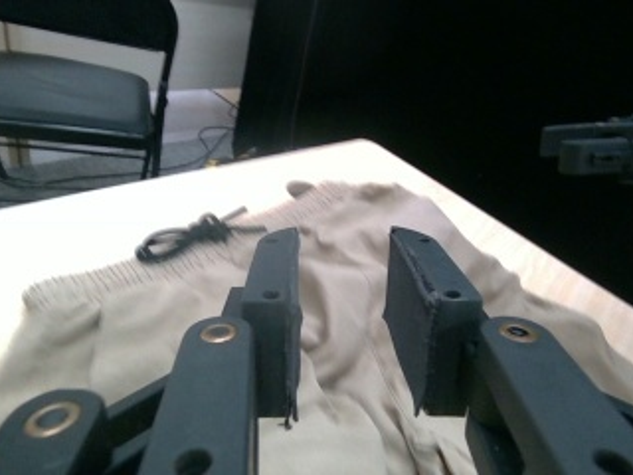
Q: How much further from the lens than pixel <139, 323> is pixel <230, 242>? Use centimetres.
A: 11.1 centimetres
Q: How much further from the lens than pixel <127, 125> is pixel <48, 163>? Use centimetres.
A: 41.8 centimetres
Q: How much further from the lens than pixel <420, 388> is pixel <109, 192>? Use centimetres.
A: 34.7 centimetres
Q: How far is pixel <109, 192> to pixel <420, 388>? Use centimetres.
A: 42.2 centimetres
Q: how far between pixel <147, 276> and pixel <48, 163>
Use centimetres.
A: 138.8 centimetres
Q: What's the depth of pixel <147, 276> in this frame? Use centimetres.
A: 33.9 centimetres
